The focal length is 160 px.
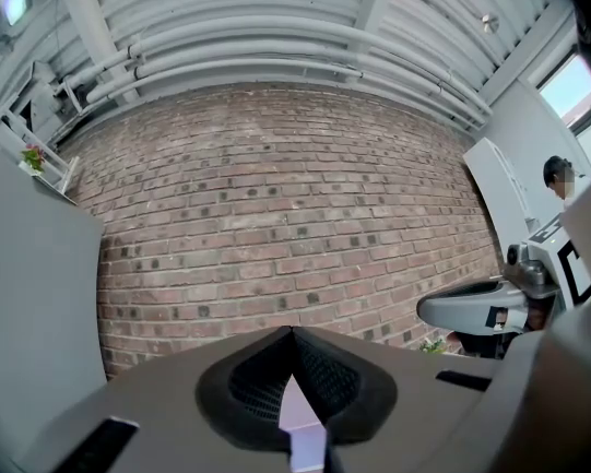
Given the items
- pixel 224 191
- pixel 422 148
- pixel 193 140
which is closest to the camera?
pixel 224 191

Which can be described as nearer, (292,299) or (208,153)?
(292,299)

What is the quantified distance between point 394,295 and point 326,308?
0.953 feet

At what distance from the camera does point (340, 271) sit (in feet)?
1.859

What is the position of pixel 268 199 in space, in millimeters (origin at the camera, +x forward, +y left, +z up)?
(619, 104, 143)

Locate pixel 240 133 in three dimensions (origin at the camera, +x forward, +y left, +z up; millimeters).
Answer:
(717, 266, 505)

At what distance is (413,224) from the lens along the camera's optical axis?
68.4 centimetres

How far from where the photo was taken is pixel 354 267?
0.579 meters

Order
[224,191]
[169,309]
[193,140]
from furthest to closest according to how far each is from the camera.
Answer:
[193,140] → [224,191] → [169,309]

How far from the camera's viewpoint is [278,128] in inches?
29.83

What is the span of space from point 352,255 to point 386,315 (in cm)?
26.7

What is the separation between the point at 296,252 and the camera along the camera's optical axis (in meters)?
0.568

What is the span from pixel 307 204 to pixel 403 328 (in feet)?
2.049

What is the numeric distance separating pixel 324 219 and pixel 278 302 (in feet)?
1.141

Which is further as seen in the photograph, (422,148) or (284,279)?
(422,148)

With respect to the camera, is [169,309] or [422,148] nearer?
[169,309]

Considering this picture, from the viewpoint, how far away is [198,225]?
552mm

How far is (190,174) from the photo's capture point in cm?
61.5

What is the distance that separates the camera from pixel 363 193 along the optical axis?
0.692 metres

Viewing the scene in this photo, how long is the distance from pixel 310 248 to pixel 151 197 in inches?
27.49

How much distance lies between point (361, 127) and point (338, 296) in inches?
38.00

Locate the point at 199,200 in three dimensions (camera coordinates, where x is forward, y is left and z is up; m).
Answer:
(0.583, 0.373, 0.143)

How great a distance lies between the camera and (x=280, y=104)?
83.8 centimetres
